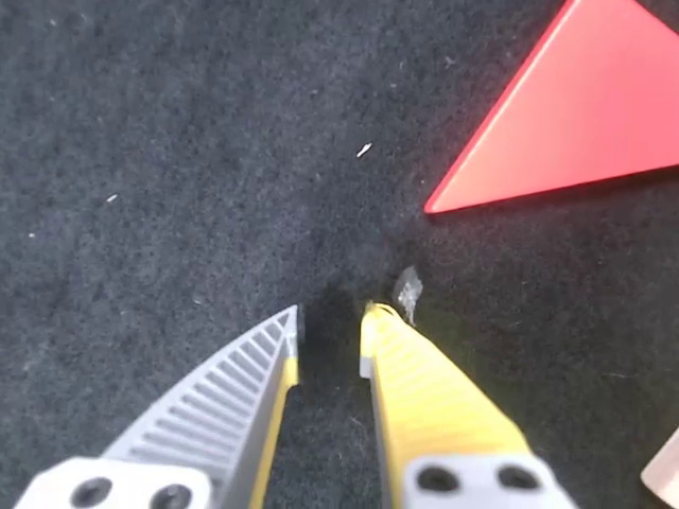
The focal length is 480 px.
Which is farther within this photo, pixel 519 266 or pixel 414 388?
pixel 519 266

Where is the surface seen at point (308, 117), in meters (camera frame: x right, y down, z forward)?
(-0.005, -0.034, 0.124)

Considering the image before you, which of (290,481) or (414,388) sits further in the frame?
(290,481)

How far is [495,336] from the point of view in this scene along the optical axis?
5.28 inches

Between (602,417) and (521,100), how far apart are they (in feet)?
0.302

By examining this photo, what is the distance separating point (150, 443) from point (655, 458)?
0.140m

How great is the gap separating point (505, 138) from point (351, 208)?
0.136 ft

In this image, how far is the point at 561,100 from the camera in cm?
11.5

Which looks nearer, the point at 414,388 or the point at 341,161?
the point at 414,388

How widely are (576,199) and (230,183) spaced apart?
91 millimetres

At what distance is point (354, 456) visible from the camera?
0.139 m

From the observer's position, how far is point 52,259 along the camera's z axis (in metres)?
0.130

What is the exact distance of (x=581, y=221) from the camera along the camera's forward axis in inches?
5.08

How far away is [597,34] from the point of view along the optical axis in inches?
4.43

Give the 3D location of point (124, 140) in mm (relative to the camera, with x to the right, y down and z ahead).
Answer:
(-53, -28, 126)

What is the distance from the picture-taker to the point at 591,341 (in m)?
0.134

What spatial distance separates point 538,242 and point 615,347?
38mm

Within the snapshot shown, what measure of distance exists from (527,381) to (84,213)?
5.10 inches

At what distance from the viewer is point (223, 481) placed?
7.4 centimetres

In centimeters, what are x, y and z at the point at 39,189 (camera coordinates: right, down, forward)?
(-7.6, -1.6, 12.8)

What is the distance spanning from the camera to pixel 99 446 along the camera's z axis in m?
0.139
